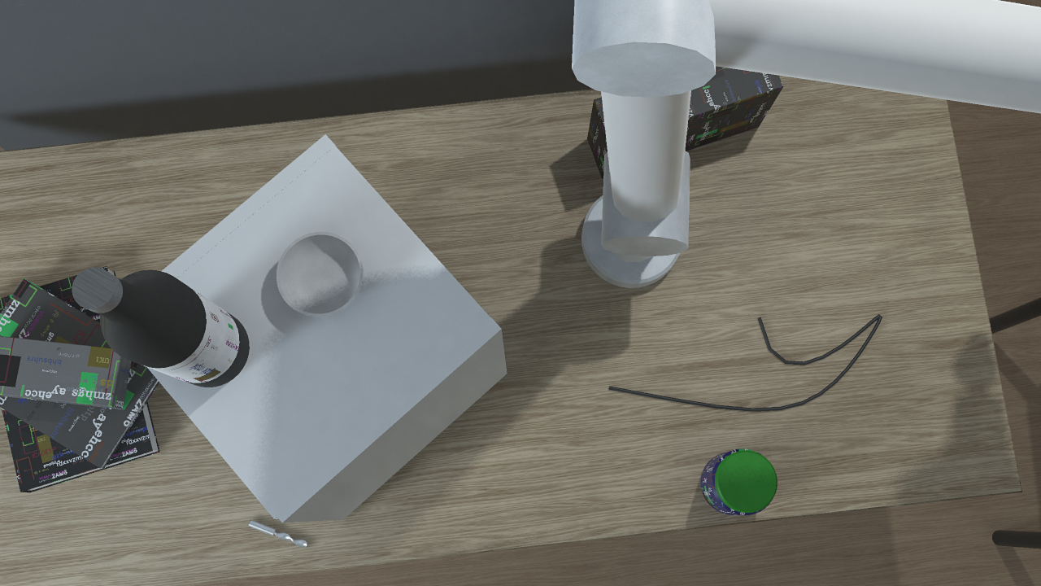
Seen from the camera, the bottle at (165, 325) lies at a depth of 87.4 centimetres.
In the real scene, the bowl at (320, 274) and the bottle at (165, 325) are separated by 23.8 centimetres, point to point.
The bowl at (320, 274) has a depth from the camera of 109.4 centimetres.
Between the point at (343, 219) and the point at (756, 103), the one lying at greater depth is the point at (756, 103).
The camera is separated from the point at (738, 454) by 131.8 centimetres.
